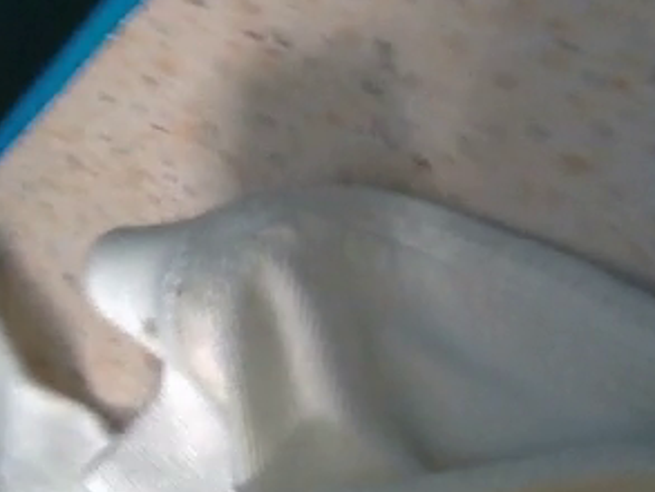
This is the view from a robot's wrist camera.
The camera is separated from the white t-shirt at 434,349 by 3.7 inches.
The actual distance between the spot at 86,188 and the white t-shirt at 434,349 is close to 4.0 inches.
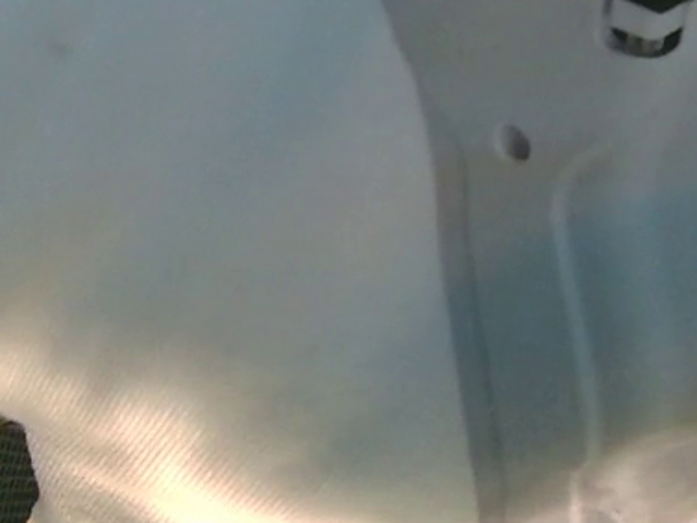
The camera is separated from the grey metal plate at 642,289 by 3.2 inches.
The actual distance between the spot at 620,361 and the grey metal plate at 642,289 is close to 0.4 inches.
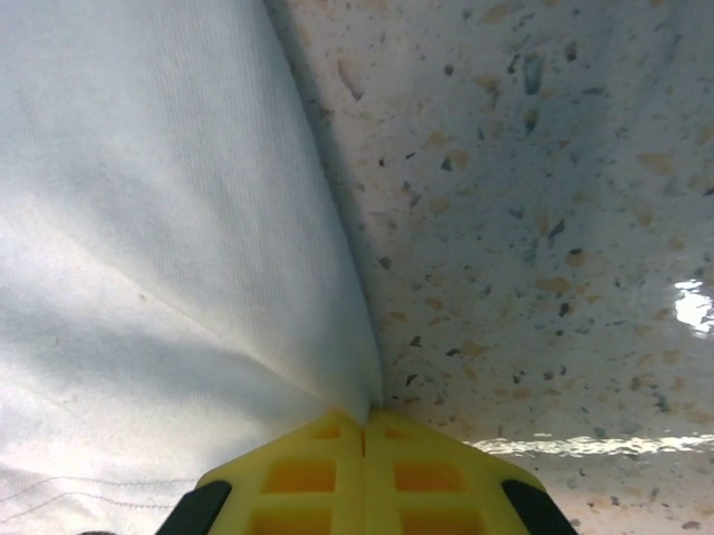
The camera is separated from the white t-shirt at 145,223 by 3.4 inches.
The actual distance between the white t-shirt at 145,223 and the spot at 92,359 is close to 1.7 inches.
